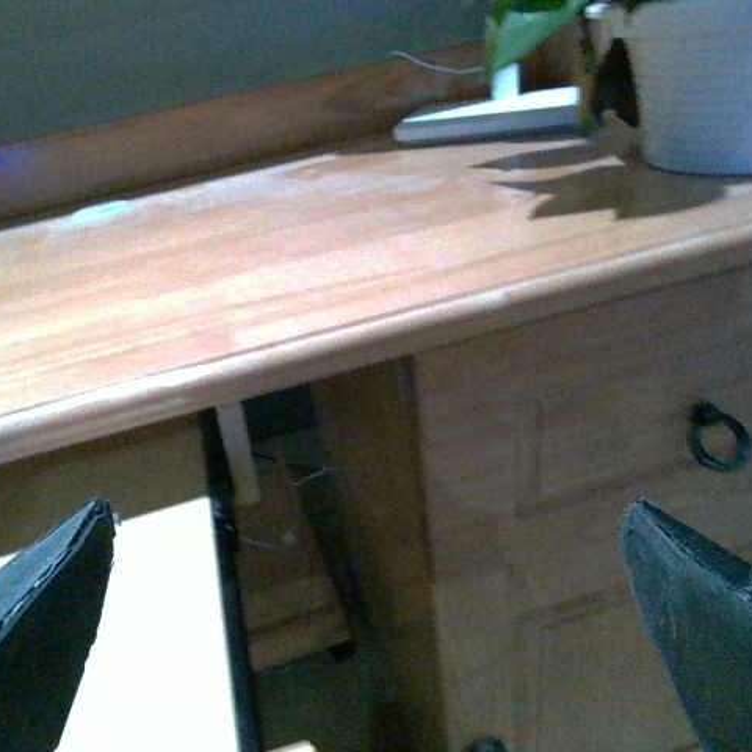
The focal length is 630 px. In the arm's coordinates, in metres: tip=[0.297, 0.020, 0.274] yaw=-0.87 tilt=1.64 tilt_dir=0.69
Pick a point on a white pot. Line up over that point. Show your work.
White pot: at (733, 80)
Spot straight below the gripper: below the picture
Error right in the picture ~ 0.266 m
Error up in the picture ~ 0.358 m
Picture right, in the arm's axes = (cos(yaw), sin(yaw)) = (cos(-0.87), sin(-0.87)) = (0.645, -0.764)
Picture up, in the arm's axes = (-sin(yaw), cos(yaw)) = (0.764, 0.645)
Move = error right * picture right + error up * picture up = 0.266 * (0.645, -0.764) + 0.358 * (0.764, 0.645) = (0.445, 0.028) m
New position = tip + move = (0.297, 0.020) + (0.445, 0.028) = (0.742, 0.048) m
Length of the move = sqrt(0.445**2 + 0.028**2) = 0.446 m
Already lined up (within 0.02 m)? 0.446 >= 0.02, so no
